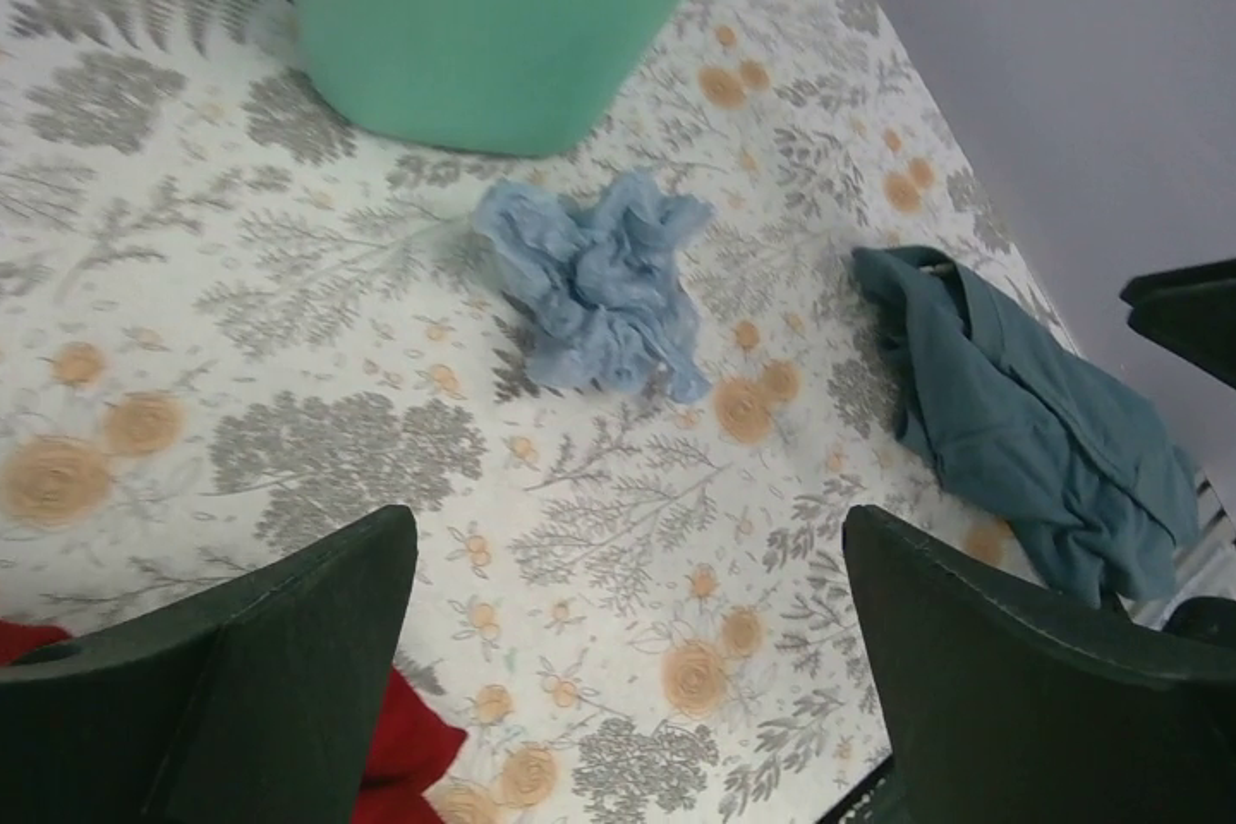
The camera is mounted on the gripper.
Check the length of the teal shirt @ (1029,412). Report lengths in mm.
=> about 349 mm
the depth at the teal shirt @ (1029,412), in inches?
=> about 21.9 in
